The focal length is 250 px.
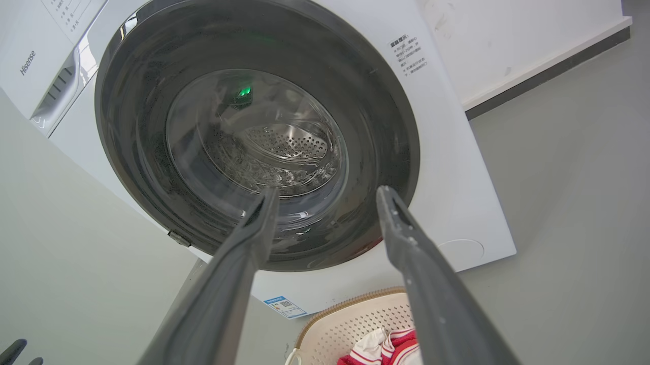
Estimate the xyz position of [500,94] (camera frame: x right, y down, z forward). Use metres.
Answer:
(0.642, -0.315, 0.898)

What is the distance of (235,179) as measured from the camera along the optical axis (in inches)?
20.01

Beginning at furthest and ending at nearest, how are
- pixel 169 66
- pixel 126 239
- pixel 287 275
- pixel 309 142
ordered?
pixel 126 239
pixel 287 275
pixel 309 142
pixel 169 66

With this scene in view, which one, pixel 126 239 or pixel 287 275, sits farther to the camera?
pixel 126 239

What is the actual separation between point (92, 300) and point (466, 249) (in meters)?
1.434

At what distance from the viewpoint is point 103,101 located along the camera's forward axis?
352 mm

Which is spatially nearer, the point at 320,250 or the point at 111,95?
the point at 111,95

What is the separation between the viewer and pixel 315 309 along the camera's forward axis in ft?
2.329

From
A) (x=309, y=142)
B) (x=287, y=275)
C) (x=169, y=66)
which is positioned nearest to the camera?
(x=169, y=66)

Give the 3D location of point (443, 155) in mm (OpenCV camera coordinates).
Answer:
(186, -39, 390)

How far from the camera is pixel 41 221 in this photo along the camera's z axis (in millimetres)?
937

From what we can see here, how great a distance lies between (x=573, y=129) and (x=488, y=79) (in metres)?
0.329

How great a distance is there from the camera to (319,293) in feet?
2.133

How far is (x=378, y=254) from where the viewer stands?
0.540 metres

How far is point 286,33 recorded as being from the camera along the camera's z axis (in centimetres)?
28.1

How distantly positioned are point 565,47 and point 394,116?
92.7 centimetres

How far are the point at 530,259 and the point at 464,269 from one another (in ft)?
0.424

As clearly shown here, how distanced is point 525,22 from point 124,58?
1052 mm

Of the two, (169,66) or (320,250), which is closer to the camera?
(169,66)

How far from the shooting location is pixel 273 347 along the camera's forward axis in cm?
75.4

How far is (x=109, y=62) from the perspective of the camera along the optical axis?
0.318 metres

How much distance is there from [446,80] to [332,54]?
0.153 metres

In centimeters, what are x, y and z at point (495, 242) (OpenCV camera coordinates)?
(34.7, 12.6, 50.2)
